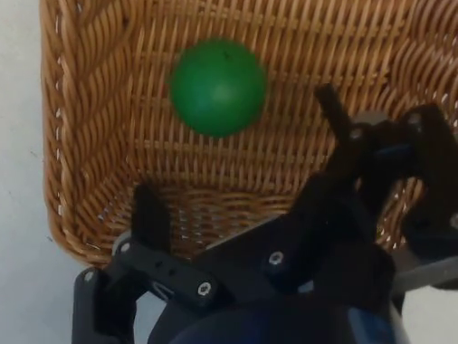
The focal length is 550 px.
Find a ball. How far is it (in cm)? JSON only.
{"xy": [219, 88], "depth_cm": 25.0}
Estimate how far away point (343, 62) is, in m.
0.272
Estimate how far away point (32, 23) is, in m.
0.278
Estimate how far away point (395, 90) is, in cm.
27.5
